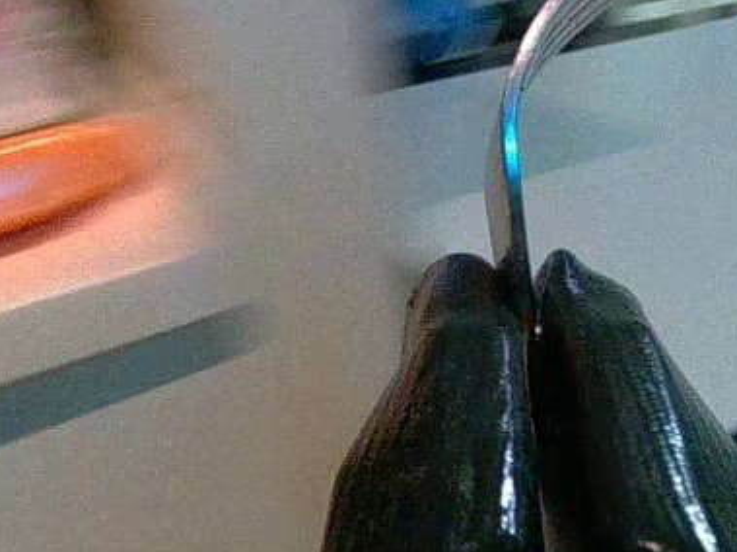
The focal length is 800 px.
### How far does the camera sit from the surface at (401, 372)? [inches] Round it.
3 inches

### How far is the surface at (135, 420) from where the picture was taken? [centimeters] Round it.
41 centimeters

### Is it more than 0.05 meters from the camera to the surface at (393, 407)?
yes

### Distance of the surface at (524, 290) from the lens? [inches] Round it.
4 inches

